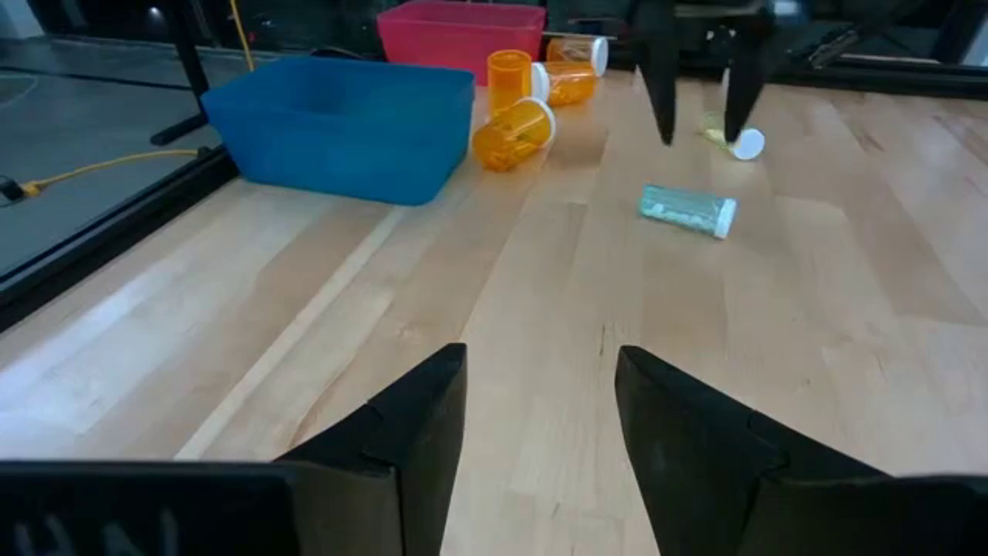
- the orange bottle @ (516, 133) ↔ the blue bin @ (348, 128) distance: 141 millimetres
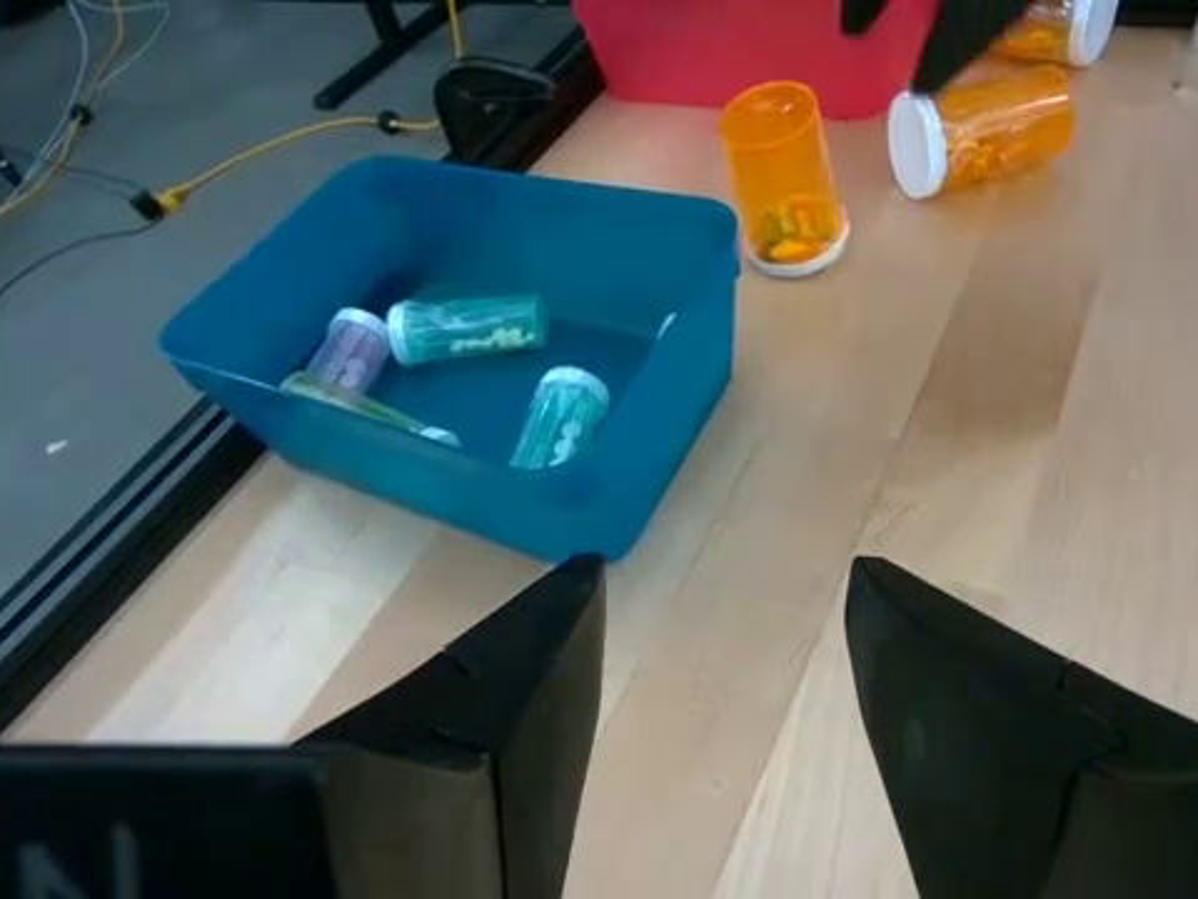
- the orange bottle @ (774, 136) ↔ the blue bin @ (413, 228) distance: 163 millimetres
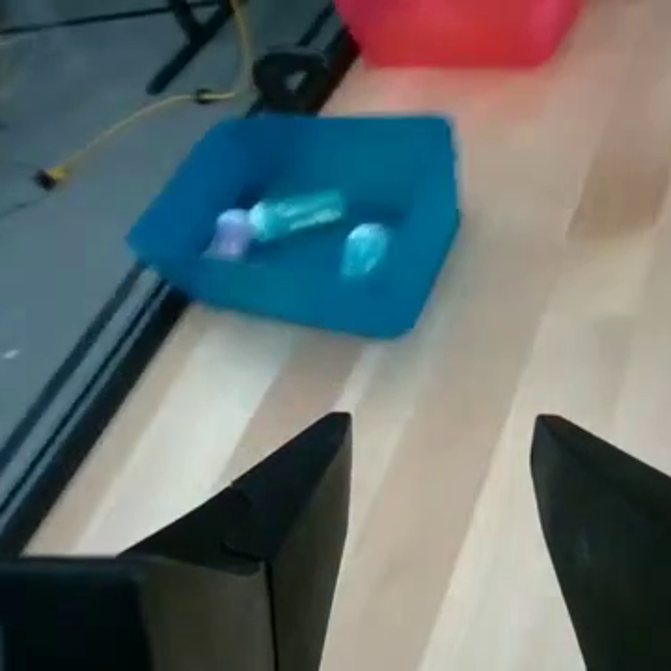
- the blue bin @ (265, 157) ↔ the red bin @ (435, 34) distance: 180 millimetres
